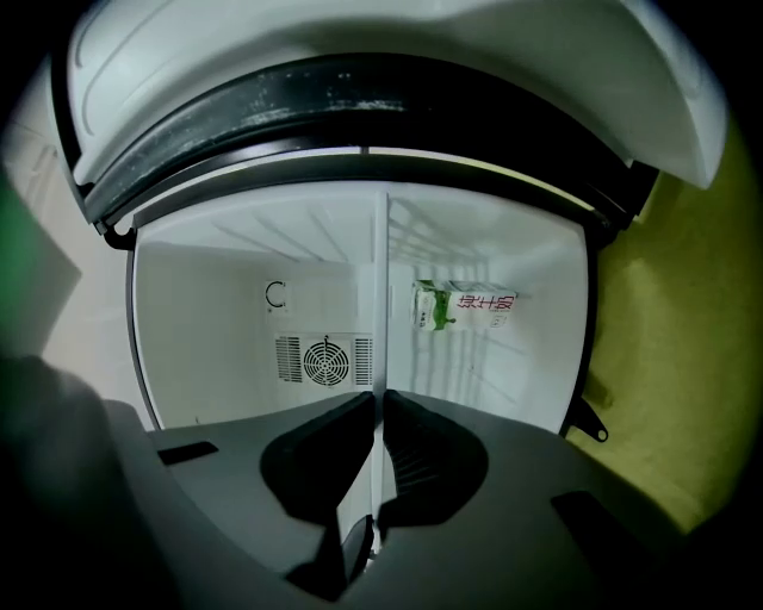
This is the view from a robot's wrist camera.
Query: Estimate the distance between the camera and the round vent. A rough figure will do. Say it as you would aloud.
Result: Twenty-nine centimetres
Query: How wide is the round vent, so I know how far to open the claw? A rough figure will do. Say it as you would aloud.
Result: Eight centimetres
